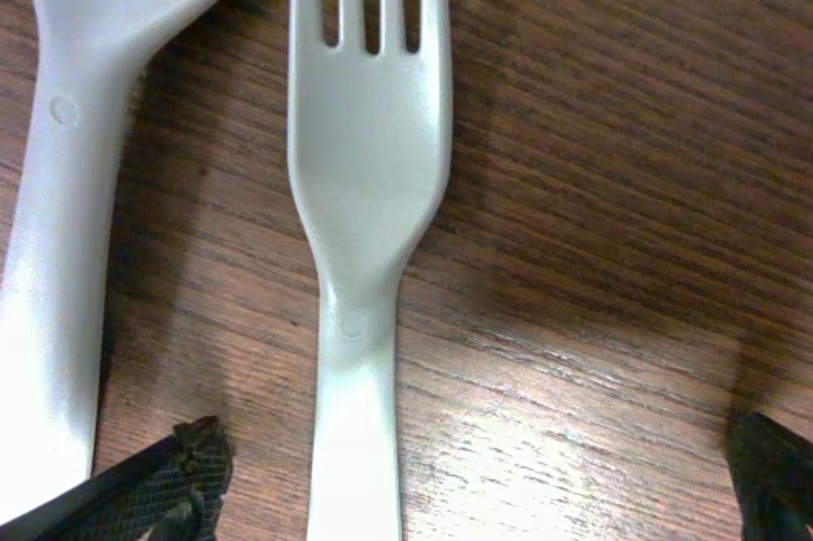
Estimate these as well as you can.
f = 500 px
If a vertical line through the gripper splits the frame and I delete the piece holding the spoon at (53, 217), is it the left or right piece that gets deleted?
Answer:
left
For a person standing opposite the camera and facing it, which side of the white fork at (367, 139) is the spoon at (53, 217) on from their point of view, left or right?
Answer:
right
